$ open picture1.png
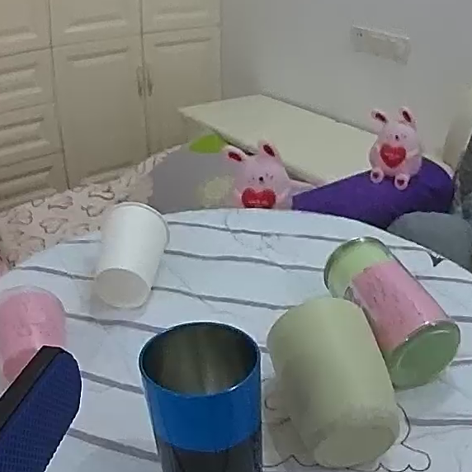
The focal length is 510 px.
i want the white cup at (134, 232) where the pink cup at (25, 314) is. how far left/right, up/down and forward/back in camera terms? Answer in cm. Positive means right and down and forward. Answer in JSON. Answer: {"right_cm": -5.9, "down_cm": 6.0, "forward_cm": -11.8}
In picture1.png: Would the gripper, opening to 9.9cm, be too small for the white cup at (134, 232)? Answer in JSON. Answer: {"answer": false}
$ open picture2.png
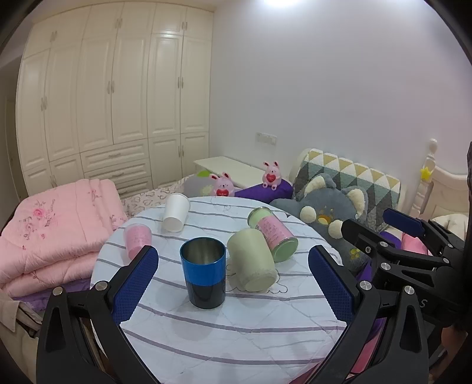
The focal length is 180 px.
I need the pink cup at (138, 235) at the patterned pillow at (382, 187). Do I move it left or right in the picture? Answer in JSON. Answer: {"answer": "right"}
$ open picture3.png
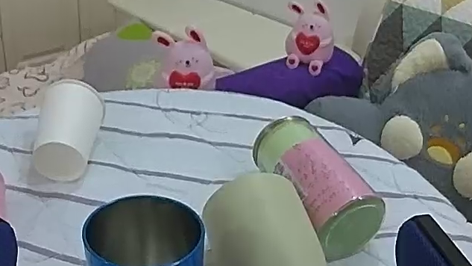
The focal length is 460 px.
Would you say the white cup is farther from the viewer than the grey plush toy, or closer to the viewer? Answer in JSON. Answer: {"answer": "closer"}
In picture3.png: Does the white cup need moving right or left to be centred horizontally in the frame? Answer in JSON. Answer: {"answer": "right"}
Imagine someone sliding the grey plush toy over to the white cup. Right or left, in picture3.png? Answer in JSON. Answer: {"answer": "left"}
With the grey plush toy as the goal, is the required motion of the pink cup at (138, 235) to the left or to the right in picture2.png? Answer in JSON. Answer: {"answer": "right"}
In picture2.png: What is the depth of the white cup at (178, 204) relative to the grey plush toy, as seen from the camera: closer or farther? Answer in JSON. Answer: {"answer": "closer"}
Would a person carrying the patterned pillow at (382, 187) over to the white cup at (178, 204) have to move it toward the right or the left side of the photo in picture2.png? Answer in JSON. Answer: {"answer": "left"}
